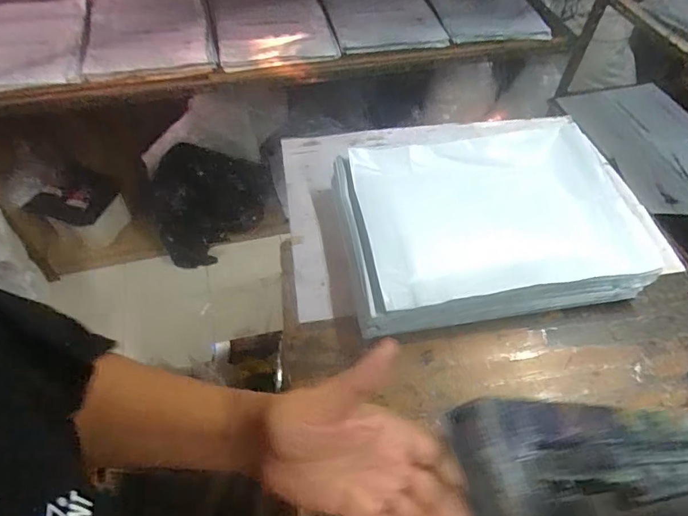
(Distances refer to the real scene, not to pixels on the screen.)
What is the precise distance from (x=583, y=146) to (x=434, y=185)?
283 millimetres

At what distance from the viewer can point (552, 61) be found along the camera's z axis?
5.619ft

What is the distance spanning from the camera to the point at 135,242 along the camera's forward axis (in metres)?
1.84

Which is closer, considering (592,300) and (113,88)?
(592,300)

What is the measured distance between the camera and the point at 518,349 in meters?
0.72

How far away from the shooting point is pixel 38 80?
128.3cm

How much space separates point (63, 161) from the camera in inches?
63.94

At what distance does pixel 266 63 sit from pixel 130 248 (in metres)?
0.94

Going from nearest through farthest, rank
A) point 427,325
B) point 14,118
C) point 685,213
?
1. point 427,325
2. point 685,213
3. point 14,118

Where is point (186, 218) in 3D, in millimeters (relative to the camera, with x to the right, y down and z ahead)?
(-638, -159, 1877)

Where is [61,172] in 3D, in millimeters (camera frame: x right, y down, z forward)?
(-1000, -302, 1662)

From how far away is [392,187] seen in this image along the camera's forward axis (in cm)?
85.2

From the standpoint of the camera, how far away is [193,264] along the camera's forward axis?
74.29 inches

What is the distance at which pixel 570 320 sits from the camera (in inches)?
29.50

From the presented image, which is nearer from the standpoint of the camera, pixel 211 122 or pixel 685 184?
pixel 685 184

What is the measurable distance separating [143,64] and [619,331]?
1344 millimetres

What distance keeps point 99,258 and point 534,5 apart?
1829 millimetres

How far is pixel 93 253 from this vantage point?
181.5 cm

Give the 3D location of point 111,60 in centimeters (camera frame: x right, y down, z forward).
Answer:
(-66.7, -56.8, 134.7)

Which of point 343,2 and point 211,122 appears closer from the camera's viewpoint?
point 343,2

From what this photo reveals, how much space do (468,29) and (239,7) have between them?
2.661 feet

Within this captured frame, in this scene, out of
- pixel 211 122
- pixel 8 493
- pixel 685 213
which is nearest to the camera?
pixel 8 493

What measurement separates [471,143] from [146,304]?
1.44m
